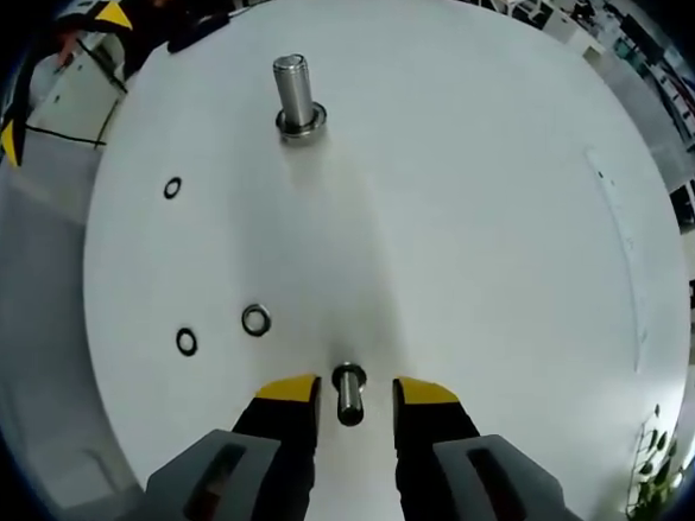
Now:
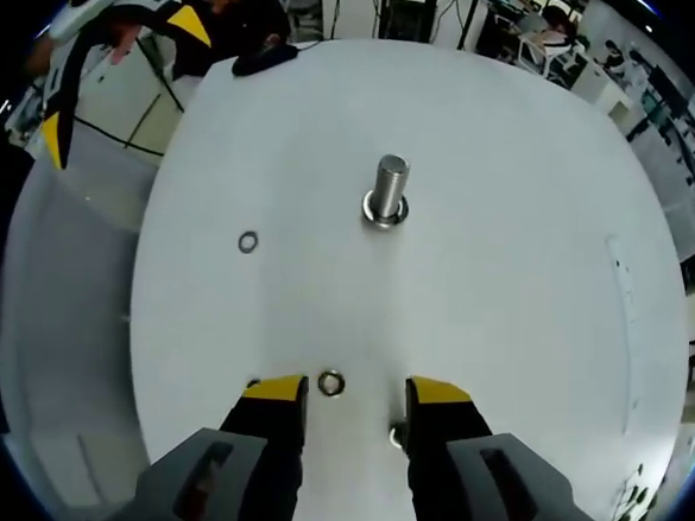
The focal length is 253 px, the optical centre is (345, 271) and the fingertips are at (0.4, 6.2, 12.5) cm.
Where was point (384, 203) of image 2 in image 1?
[295, 109]
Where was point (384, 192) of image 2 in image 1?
[290, 96]
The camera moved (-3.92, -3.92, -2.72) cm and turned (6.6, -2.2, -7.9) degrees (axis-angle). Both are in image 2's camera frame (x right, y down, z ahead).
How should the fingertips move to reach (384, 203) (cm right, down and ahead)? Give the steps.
Same point in image 1: (295, 109)
Lens distortion: too large to triangulate
Depth ≈ 16.7 cm
Right of the camera = (x − centre x) × depth ÷ focal length = (384 − 345) × 16.7 ÷ 253 = 2.6 cm
Down from the camera = (y − centre y) × depth ÷ focal length = (203 − 271) × 16.7 ÷ 253 = -4.5 cm
Offset = (right, down, depth) − fingertips = (2.6, -4.5, 16.7) − (0.4, 6.2, 12.5) = (2.2, -10.7, 4.2) cm
Between the fingers? no
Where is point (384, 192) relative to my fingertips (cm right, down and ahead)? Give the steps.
Same point in image 1: (290, 96)
Lens distortion: too large to triangulate
Depth ≈ 15.6 cm
Right of the camera ≈ 2.5 cm
Down from the camera ≈ -5.0 cm
Offset = (right, down, depth) − fingertips = (2.5, -5.0, 15.6) − (0.4, 6.2, 12.5) = (2.1, -11.2, 3.1) cm
Between the fingers? no
